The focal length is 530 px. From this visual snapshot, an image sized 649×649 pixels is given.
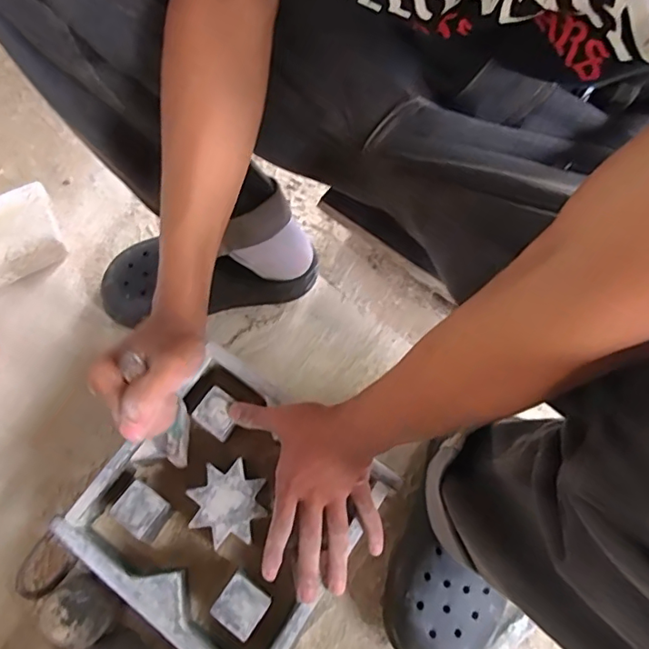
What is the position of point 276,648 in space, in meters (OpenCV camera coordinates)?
(-0.043, 0.270, 0.456)

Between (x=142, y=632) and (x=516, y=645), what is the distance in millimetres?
394

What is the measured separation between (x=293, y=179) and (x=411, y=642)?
59.1 cm

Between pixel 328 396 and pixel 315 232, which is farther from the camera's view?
pixel 315 232

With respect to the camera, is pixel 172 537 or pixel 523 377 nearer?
pixel 523 377

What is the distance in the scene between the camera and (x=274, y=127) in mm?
444

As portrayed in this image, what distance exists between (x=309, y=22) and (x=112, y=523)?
1.625 feet

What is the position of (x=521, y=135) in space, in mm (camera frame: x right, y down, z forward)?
(133, -131, 368)

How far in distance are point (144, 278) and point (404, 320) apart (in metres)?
0.327

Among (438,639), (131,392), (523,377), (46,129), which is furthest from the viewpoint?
(46,129)

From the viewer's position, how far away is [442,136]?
0.378 meters

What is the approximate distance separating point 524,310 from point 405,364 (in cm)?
11.1

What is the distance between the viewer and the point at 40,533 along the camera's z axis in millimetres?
576

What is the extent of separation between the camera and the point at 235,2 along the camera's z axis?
33.6cm

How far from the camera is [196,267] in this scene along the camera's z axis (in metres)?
0.385

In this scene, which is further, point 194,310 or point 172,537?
point 172,537

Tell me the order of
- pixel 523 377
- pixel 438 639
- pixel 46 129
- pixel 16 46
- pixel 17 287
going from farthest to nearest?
pixel 46 129 > pixel 17 287 > pixel 438 639 > pixel 16 46 > pixel 523 377

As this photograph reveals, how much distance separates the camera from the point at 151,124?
462 mm

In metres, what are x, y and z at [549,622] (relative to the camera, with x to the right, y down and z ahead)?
(0.121, 0.162, 0.313)

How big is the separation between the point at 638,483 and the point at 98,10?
0.441 metres

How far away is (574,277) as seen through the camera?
0.215 m

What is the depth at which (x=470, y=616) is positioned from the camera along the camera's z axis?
54.7 centimetres

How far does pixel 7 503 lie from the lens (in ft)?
1.899
